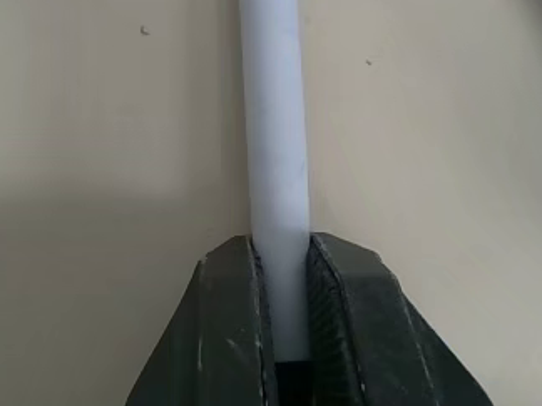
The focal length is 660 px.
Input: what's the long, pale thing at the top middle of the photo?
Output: a smooth white rod or tube
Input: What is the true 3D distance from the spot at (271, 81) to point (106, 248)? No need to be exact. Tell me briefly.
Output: Straight line: 4 centimeters.
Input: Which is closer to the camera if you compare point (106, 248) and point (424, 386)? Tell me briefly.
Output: Closer: point (424, 386)
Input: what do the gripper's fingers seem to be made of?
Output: black plastic or rubber
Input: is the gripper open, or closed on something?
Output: closed on something
